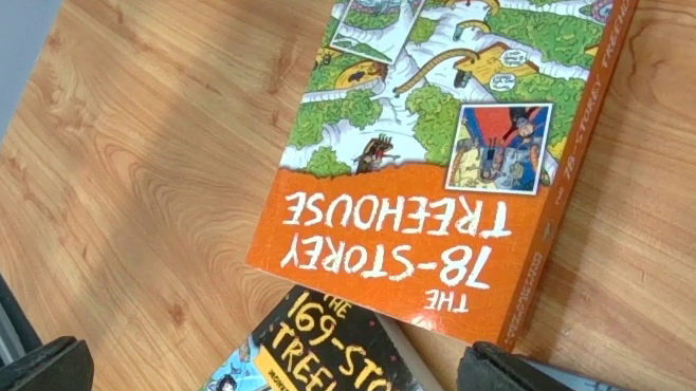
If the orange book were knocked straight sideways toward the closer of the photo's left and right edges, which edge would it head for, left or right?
right
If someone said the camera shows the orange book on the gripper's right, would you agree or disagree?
agree
